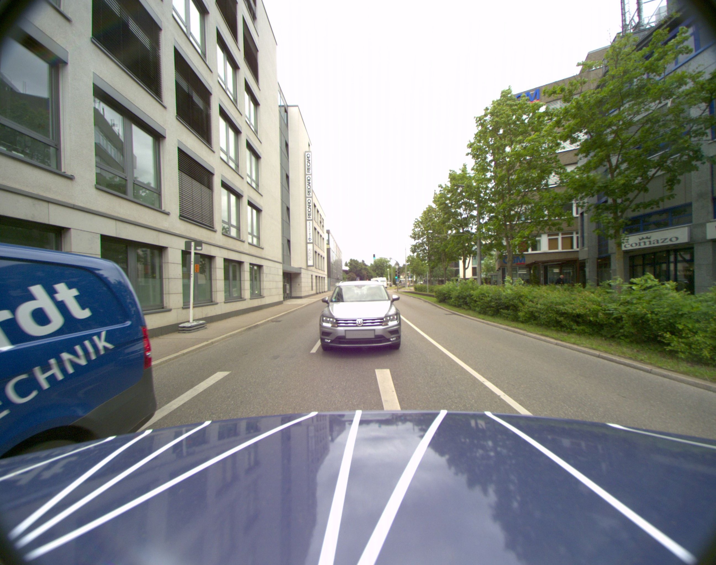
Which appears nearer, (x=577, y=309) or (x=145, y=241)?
(x=577, y=309)

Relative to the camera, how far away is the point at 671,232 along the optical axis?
1219 cm

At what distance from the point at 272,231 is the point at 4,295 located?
17356 millimetres

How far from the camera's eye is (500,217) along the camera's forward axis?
2101 cm

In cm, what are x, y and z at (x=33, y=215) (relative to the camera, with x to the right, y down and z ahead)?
(-615, -132, 475)

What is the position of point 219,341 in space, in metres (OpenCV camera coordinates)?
(-4.25, 1.70, 7.64)

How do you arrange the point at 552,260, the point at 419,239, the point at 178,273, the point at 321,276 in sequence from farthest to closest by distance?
the point at 419,239, the point at 321,276, the point at 552,260, the point at 178,273

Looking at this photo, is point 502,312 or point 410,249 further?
point 410,249

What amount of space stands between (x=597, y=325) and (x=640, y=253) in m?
16.2

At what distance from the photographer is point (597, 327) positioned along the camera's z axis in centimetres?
598

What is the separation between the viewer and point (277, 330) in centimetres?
969

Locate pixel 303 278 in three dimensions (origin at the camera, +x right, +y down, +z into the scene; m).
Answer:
(-6.06, -0.74, 27.18)

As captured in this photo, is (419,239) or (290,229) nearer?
(290,229)

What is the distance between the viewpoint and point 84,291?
6.27 feet

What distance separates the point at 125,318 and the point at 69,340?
0.49m

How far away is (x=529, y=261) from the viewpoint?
26.4 meters

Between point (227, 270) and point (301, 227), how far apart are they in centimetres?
1586

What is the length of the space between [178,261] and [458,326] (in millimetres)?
10399

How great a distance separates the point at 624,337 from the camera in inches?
207

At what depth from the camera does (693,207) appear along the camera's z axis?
11.5m

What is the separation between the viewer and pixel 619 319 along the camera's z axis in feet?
17.8

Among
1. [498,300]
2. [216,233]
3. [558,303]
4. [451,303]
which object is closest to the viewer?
[558,303]

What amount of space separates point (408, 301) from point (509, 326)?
13879mm
